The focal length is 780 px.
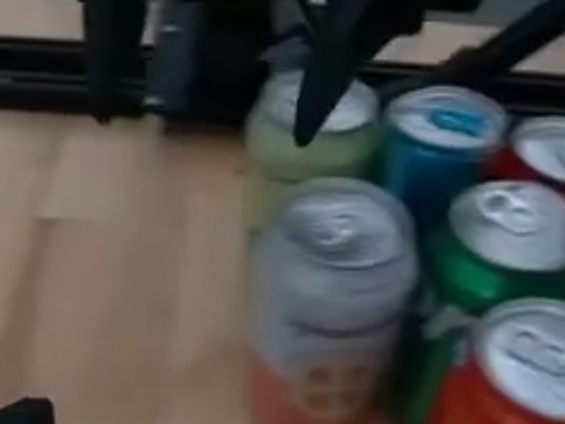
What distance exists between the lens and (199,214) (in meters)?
0.493

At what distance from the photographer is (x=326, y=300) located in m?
0.296

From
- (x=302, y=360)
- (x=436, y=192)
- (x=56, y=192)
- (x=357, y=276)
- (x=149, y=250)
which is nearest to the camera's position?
(x=357, y=276)

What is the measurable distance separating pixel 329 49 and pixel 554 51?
1.606 feet

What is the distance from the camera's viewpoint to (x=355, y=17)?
27.5 cm

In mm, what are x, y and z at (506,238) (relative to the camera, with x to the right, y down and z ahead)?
(88, 11, 307)

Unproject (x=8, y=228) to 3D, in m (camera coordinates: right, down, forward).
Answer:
(-0.167, 0.011, 0.469)

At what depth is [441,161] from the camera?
34.4 cm

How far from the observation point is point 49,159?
1.726 ft

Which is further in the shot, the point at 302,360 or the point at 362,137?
the point at 362,137

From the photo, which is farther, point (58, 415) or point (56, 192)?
point (56, 192)

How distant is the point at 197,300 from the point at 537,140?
19.7 cm

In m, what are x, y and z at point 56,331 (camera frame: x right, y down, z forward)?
(-0.121, 0.064, 0.408)

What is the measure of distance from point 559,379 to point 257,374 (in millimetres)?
135

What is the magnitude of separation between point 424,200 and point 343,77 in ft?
0.319

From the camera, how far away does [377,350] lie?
31.8 centimetres

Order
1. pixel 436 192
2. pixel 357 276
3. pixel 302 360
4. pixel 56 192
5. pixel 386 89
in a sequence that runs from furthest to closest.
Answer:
pixel 386 89, pixel 56 192, pixel 436 192, pixel 302 360, pixel 357 276

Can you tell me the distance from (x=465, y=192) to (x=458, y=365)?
85mm

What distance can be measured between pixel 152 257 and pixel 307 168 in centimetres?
14.0

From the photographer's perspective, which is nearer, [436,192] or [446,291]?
[446,291]

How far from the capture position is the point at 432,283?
32.6cm

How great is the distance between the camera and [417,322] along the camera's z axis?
338 mm

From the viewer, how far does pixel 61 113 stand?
22.47 inches
